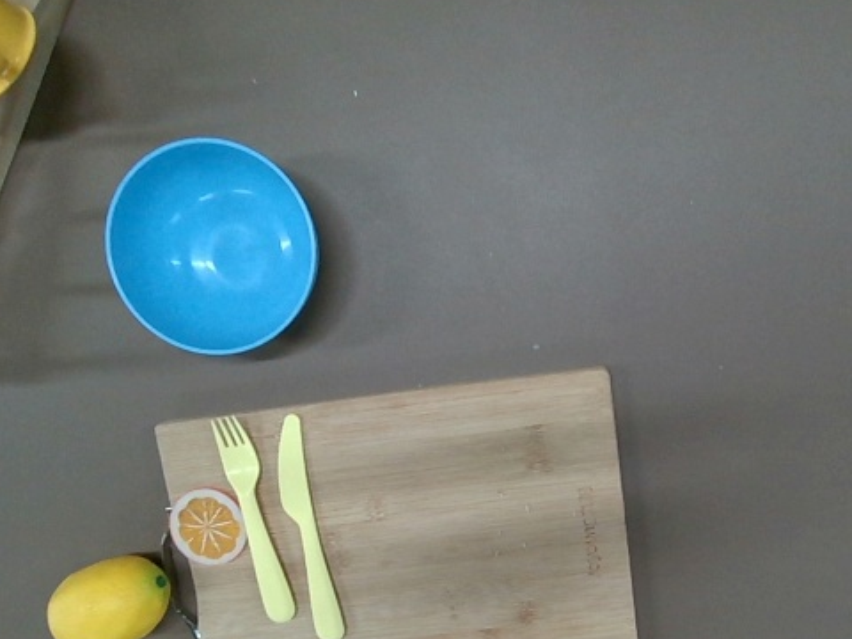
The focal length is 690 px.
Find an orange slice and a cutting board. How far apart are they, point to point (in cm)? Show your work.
Orange slice: pixel (205, 522), depth ≈ 50.2 cm
Cutting board: pixel (469, 508), depth ≈ 50.3 cm
Offset in the image plane ≈ 19.4 cm
Depth offset = 50.3 - 50.2 = 0.1 cm
Total distance = √(offset in the image plane² + depth offset²) = √(19.4² + 0.1²) = 19.4 cm
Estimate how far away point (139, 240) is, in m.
0.448
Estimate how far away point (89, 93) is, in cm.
47.2
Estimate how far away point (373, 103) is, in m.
0.472
